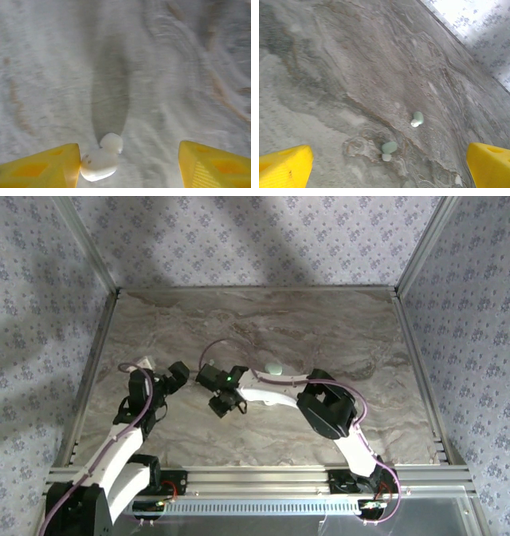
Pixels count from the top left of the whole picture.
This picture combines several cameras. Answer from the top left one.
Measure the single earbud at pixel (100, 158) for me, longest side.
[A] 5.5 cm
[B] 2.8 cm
B
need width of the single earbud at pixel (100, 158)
1.6 cm
